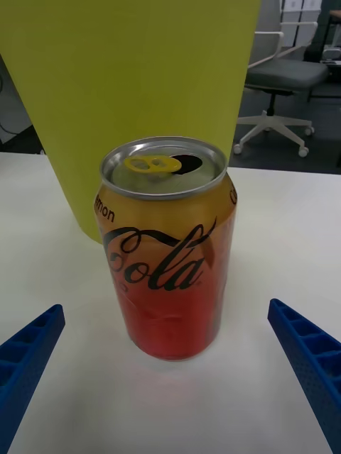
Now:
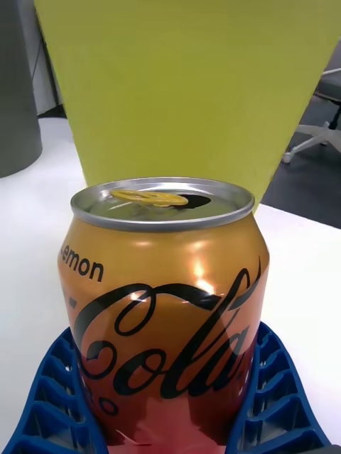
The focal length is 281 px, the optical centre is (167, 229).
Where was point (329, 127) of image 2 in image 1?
[267, 114]
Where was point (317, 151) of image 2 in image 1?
[262, 138]
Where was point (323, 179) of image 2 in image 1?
[274, 162]
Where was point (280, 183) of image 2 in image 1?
hidden
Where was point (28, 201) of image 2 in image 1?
out of view
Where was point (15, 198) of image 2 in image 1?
out of view
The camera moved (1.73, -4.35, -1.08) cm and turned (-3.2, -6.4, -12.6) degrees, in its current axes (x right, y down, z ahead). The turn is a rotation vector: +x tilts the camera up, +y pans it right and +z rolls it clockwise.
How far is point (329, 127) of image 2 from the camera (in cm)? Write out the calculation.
Match in image 1: (267, 114)
Lens distortion: small
Without the rotation = (267, 114) rotated by (3.2, 6.4, 12.6) degrees = (333, 119)
Parallax in y = 119 - 127 = -8 px, too small to triangulate
Depth by eye ≈ 177.4 cm
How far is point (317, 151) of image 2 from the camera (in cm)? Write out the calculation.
Match in image 1: (262, 138)
Lens distortion: small
Without the rotation = (262, 138) rotated by (3.2, 6.4, 12.6) degrees = (321, 144)
Parallax in y = 144 - 151 = -7 px, too small to triangulate
Depth by eye ≈ 185.3 cm
